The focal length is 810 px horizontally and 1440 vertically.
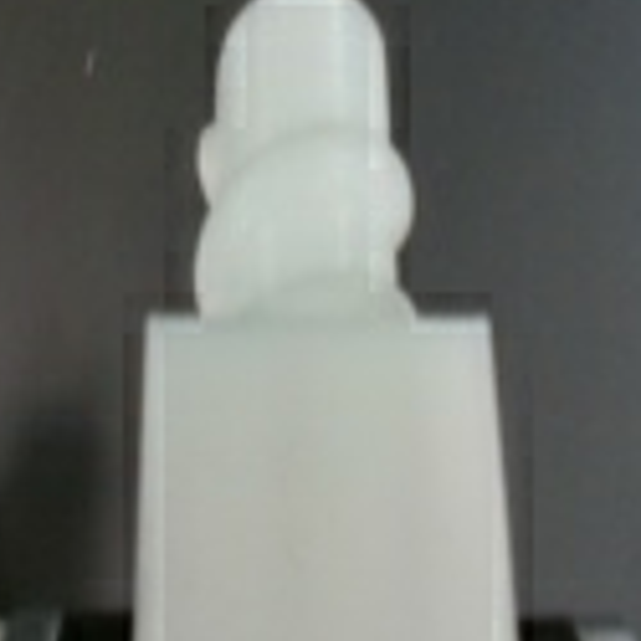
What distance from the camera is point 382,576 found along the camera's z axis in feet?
0.211

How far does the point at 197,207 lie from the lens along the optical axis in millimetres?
159

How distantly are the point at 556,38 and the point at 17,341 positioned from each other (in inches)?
4.43

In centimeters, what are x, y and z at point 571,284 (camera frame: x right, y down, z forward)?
(5.0, -0.4, 16.7)

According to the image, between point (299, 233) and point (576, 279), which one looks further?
point (576, 279)

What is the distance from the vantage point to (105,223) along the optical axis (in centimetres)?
15.7

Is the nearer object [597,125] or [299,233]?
[299,233]

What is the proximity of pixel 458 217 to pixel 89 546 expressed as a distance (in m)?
0.083

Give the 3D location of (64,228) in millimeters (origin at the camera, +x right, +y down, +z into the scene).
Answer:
(-51, -10, 156)

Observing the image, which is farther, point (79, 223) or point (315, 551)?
point (79, 223)

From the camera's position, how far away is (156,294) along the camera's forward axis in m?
0.159

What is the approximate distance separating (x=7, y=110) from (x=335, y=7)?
0.096 m

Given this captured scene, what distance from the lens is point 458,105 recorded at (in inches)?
6.44

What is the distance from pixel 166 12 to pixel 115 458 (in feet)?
0.167

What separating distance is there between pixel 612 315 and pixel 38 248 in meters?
0.115

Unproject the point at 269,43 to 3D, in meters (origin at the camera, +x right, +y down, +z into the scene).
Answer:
(-0.005, -0.016, 0.082)

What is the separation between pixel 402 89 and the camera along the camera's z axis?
6.39 inches

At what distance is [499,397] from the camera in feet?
0.548

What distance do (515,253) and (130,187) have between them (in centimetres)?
7.7

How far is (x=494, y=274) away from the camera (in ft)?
0.544

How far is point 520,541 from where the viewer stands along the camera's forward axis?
169 mm
